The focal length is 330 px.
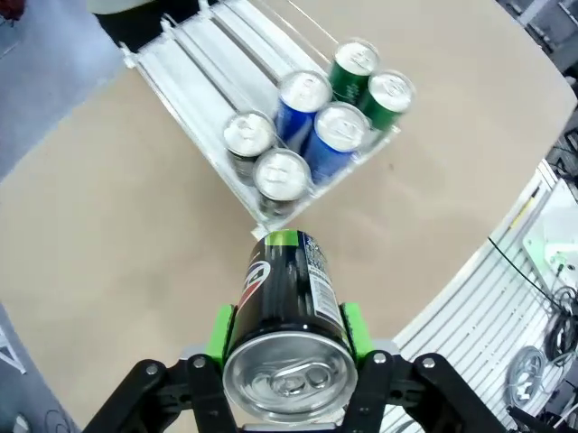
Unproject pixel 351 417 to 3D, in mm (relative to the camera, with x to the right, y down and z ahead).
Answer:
(17, 55, 78)

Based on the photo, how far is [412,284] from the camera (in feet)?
1.406

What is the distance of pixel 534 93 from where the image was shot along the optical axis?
1.663 ft

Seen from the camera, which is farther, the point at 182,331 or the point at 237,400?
the point at 182,331

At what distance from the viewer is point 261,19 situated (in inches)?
18.63

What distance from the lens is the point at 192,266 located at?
41.3 centimetres

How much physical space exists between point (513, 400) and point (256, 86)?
2.674ft

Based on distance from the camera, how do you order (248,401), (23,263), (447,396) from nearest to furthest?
(447,396) < (248,401) < (23,263)

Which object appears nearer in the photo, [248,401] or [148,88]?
[248,401]

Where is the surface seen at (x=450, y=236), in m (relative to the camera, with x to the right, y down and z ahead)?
(0.238, 0.026, 0.444)

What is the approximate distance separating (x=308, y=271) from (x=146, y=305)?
337 millimetres

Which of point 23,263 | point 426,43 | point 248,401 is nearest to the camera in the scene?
point 248,401

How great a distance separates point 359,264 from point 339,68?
251 millimetres

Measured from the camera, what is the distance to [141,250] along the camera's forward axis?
16.16 inches

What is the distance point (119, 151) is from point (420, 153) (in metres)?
0.450

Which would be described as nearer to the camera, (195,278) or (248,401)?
(248,401)

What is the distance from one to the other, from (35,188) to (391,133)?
0.567 m

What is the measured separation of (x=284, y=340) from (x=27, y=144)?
1894 mm

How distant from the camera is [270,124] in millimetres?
317

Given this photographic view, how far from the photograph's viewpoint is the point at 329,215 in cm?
43.5

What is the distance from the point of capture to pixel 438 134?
467 millimetres

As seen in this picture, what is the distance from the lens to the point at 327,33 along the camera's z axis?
0.481m

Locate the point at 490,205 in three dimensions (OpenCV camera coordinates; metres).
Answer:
(0.324, -0.023, 0.457)
